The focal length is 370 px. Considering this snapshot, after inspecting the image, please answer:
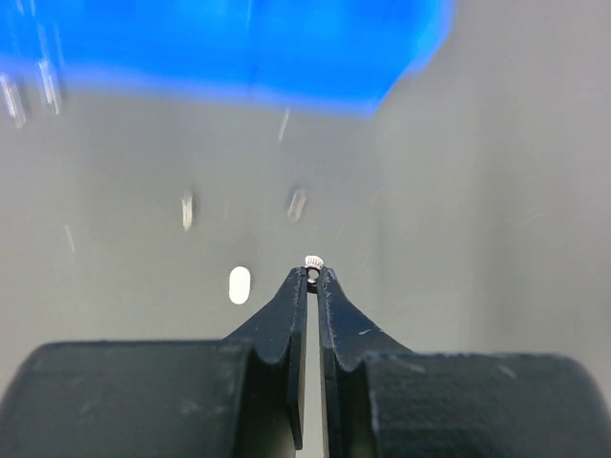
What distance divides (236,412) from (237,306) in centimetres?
21.5

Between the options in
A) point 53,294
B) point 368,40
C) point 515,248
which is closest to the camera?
point 368,40

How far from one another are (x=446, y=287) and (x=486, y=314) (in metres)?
0.034

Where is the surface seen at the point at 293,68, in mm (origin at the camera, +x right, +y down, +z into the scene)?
(-9, -91, 209)

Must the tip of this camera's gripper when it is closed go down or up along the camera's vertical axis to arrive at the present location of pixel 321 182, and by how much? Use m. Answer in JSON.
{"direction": "up", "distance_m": 0.050}

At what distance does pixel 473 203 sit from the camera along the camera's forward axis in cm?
25.1

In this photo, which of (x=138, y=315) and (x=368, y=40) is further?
(x=138, y=315)

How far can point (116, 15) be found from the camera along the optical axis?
22.5cm

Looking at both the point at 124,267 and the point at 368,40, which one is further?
the point at 124,267

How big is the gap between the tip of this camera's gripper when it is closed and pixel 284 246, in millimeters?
95

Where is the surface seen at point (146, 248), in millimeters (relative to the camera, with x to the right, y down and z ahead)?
(-104, 12, 236)

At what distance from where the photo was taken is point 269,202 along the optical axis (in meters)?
0.242

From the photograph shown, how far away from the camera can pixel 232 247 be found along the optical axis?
0.240 m

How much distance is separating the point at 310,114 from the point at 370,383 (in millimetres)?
229

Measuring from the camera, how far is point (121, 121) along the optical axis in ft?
0.769

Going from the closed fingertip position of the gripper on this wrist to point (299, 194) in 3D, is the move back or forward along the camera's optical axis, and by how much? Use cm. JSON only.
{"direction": "forward", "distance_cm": 9.4}

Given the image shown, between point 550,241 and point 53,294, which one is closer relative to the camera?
point 53,294

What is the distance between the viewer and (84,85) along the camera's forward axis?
0.232 metres

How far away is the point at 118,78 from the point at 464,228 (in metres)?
0.245

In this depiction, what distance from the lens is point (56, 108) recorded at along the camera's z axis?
0.231 metres

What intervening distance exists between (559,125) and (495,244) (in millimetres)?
95

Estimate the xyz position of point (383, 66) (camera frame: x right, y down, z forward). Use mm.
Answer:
(39, -88, 199)

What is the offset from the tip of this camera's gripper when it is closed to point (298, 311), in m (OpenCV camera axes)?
(-0.004, 0.002, -0.051)

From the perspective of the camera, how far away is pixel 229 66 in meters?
0.215

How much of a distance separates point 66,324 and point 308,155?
18.8 cm

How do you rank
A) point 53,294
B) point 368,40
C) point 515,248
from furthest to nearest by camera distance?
1. point 515,248
2. point 53,294
3. point 368,40

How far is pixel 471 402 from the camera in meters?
0.030
